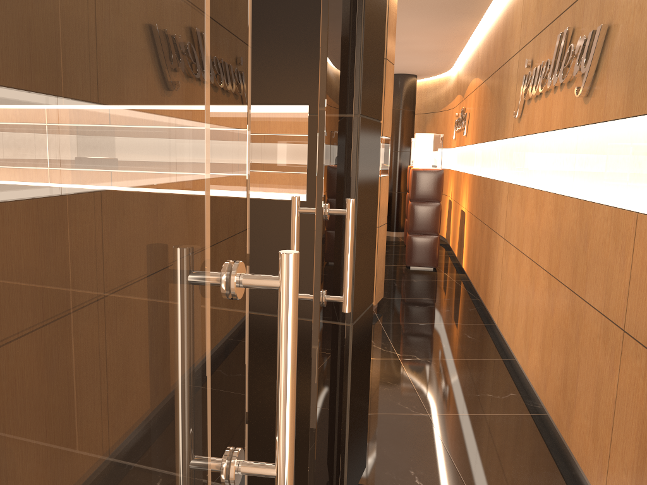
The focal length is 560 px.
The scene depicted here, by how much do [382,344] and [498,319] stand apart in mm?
1156

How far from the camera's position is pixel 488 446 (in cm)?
326

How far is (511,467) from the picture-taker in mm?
3050

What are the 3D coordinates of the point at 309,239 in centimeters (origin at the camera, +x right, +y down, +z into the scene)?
(-6, -1, 240)

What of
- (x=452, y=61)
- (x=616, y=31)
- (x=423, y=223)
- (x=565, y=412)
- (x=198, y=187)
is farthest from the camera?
(x=452, y=61)

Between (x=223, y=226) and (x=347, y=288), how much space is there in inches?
37.6

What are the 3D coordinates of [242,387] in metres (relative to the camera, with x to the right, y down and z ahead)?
(-0.11, 0.19, 0.74)

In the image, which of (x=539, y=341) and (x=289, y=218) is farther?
(x=539, y=341)

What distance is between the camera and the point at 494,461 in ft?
10.2

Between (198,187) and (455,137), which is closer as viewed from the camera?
(198,187)

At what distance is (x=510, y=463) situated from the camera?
10.1 ft

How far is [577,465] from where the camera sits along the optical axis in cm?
308

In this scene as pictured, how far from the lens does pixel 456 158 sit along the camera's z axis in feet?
32.1

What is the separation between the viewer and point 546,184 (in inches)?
151

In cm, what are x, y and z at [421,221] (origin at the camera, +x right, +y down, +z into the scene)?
(144, -30, 825)

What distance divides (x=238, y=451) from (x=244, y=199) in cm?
32

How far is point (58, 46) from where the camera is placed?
1.01ft

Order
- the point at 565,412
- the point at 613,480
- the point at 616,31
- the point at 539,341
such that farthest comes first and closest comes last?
1. the point at 539,341
2. the point at 565,412
3. the point at 616,31
4. the point at 613,480

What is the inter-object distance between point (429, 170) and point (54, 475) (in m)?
8.08

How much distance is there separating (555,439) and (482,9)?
15.8 feet

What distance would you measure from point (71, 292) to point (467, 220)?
7791mm

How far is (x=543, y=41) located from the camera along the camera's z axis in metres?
4.07

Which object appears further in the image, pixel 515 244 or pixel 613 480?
pixel 515 244
